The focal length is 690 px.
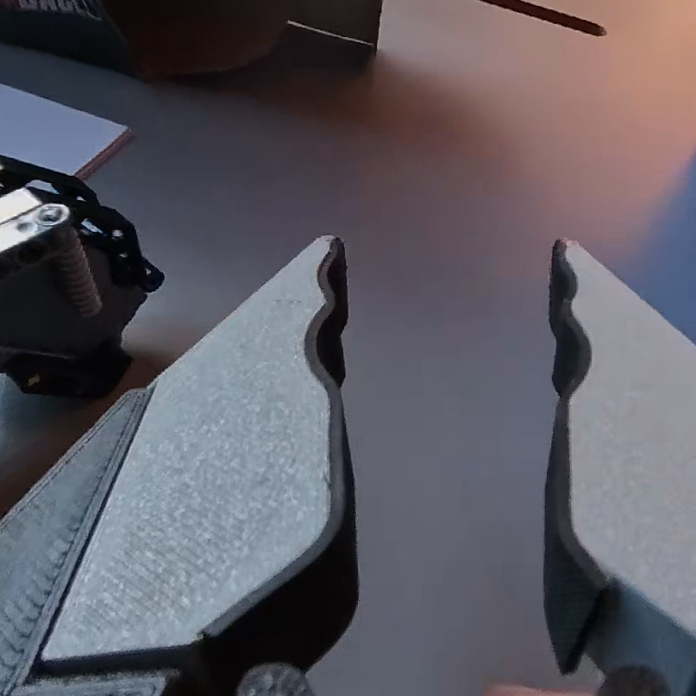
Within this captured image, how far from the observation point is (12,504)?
192 millimetres

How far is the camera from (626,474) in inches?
3.05

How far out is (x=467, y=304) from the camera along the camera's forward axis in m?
0.25

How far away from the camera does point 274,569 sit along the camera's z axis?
72 mm
